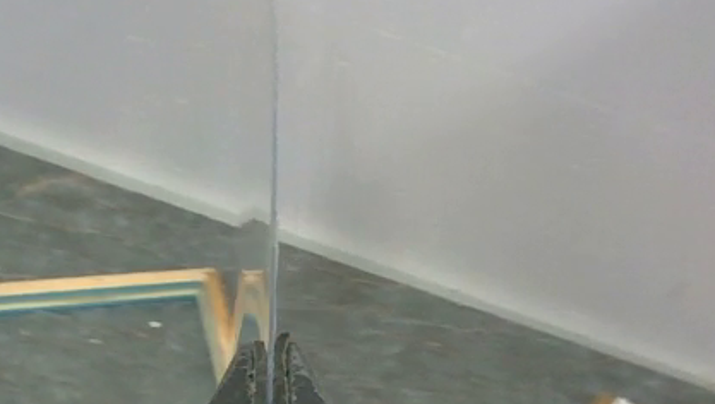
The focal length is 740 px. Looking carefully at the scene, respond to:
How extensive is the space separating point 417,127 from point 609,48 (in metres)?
0.167

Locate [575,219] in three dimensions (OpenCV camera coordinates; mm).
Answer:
(199, 18, 710)

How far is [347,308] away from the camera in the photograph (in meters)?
0.716

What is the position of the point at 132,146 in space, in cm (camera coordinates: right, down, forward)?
(-23.6, -5.8, 76.4)

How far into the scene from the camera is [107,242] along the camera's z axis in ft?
2.289

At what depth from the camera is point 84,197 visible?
2.403 ft

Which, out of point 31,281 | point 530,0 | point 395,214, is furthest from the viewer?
point 395,214

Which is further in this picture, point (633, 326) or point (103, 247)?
point (633, 326)

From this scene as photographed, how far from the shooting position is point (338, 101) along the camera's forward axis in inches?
26.94

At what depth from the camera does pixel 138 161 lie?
0.770 meters

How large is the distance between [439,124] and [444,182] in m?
0.063

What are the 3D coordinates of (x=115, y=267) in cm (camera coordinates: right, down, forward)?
(-22.8, 6.2, 67.7)

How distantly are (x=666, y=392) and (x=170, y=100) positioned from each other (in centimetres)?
56.5

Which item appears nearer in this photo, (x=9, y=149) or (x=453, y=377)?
(x=453, y=377)

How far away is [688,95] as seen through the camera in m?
0.616

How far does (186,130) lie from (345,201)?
0.174m

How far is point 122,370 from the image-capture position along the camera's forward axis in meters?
0.601

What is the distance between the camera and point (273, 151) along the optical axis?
0.705 meters

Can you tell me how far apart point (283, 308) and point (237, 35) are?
0.253 metres

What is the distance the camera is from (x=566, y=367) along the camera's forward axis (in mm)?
738

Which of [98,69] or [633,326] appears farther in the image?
[633,326]

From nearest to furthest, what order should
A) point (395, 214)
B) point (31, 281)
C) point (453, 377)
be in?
point (31, 281)
point (453, 377)
point (395, 214)

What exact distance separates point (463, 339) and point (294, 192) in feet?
0.733
